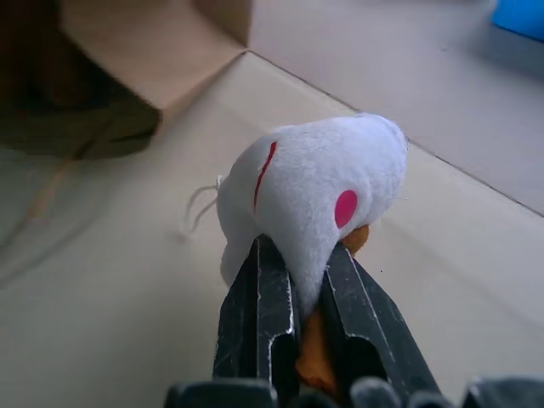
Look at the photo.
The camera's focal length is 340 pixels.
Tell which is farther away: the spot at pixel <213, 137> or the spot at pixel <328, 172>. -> spot at pixel <213, 137>
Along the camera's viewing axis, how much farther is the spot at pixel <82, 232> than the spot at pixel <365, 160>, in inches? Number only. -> 2.8
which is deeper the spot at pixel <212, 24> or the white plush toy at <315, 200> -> spot at pixel <212, 24>
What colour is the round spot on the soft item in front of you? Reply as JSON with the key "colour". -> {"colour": "pink"}
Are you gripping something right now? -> Yes, a soft toy.
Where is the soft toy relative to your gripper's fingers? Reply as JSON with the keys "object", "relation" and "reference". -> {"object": "soft toy", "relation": "between", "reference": "gripper fingers"}
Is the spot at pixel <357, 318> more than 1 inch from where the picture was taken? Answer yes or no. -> yes
